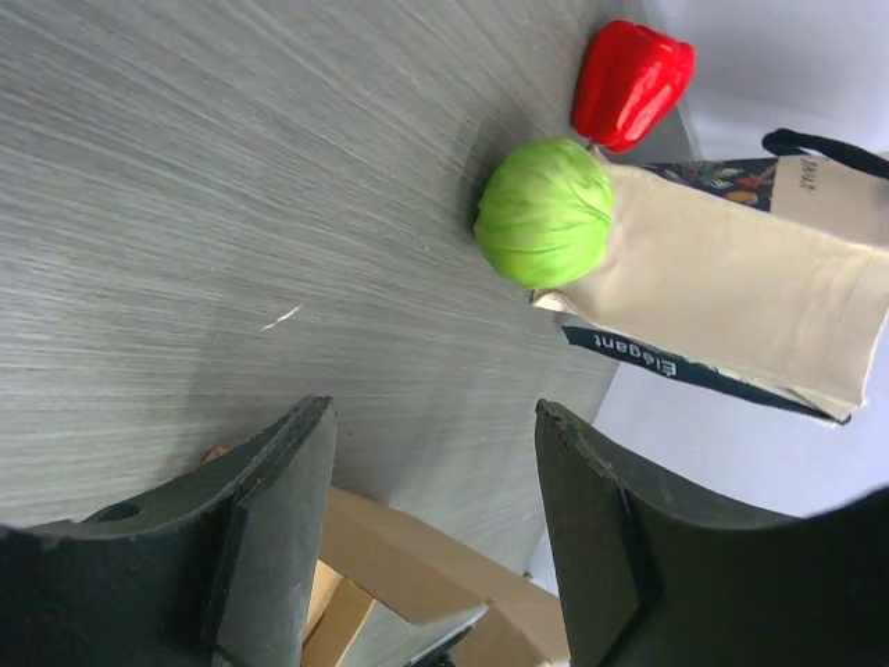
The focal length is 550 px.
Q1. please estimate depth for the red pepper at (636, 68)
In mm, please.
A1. ~385 millimetres

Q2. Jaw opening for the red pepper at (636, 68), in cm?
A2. ~7.3 centimetres

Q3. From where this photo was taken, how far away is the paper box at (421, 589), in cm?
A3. ~23.4 centimetres

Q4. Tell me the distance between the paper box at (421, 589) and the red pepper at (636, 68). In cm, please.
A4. ~36.6 centimetres

